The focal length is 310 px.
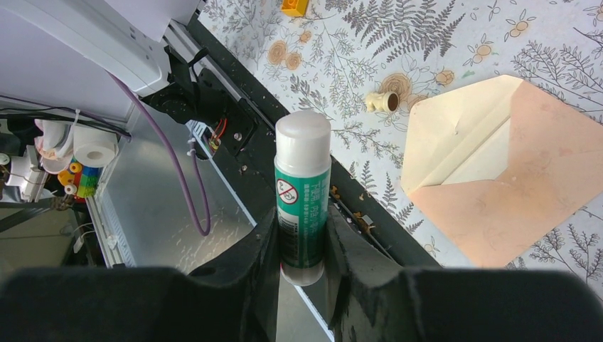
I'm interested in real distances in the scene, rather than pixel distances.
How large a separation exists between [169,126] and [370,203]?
0.482 meters

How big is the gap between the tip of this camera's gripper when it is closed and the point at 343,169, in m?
0.267

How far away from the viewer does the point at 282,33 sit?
1.607 feet

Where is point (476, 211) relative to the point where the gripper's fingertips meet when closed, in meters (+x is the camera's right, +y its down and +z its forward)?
(0.174, 0.019, 0.158)

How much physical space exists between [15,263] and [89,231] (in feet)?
2.414

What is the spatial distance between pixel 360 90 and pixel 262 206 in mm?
224

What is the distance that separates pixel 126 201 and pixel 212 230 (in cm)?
33.6

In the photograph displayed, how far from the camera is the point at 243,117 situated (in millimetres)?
510

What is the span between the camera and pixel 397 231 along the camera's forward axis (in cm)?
35.9

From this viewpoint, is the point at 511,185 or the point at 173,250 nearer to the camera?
the point at 511,185

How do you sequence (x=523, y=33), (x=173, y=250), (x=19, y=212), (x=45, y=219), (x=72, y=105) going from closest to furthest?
1. (x=523, y=33)
2. (x=173, y=250)
3. (x=72, y=105)
4. (x=19, y=212)
5. (x=45, y=219)

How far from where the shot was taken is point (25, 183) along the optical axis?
1128mm

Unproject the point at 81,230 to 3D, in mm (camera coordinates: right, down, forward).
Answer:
(-1677, 420, 2289)

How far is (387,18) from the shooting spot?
0.386 m

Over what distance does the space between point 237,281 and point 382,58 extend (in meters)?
0.381

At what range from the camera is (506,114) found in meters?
0.300

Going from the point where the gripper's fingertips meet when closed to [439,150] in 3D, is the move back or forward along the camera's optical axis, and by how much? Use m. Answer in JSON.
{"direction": "forward", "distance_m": 0.179}

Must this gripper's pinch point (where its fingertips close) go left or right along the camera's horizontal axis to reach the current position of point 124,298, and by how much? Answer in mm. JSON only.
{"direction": "left", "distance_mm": 18}

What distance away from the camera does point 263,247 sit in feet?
0.304

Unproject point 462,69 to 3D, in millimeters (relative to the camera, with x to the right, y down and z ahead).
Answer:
(171, -113, 329)

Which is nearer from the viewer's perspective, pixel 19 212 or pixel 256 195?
pixel 256 195

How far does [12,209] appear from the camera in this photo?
2.270 meters

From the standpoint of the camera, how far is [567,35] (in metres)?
0.280

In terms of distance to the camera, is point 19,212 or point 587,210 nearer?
point 587,210

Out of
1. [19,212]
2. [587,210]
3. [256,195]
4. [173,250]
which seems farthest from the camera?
[19,212]

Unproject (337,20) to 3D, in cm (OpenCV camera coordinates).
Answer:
(4.6, -21.6, 43.0)

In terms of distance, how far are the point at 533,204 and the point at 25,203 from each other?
70.44 inches
